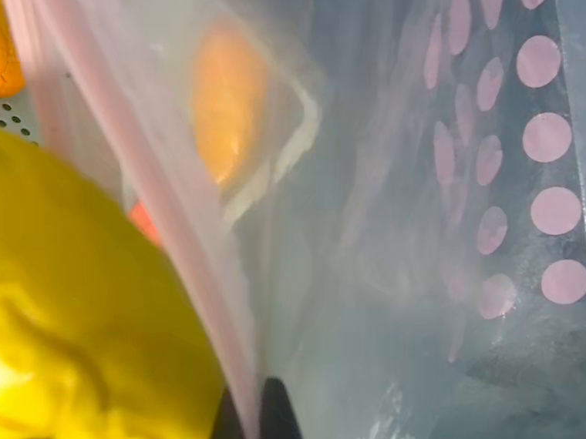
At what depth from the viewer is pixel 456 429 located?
1.354 ft

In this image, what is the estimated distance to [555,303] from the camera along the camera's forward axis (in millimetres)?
347

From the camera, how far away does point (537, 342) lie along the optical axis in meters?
0.369

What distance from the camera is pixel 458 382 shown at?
39.7cm

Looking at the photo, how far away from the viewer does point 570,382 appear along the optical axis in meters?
0.371

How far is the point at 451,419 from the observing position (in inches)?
16.21

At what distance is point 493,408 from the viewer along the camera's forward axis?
0.397 meters
